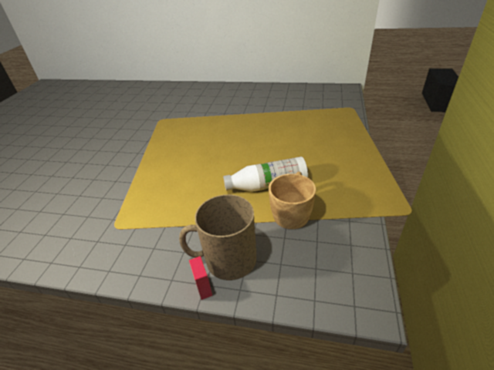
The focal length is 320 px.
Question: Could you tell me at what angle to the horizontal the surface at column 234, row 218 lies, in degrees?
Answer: 89

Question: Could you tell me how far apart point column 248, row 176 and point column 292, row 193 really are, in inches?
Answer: 3.6

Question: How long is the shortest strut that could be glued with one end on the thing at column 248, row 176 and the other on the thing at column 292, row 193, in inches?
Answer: 0.4

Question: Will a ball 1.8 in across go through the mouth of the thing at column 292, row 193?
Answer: Yep

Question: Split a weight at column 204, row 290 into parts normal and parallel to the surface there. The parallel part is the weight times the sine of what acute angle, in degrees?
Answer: 90

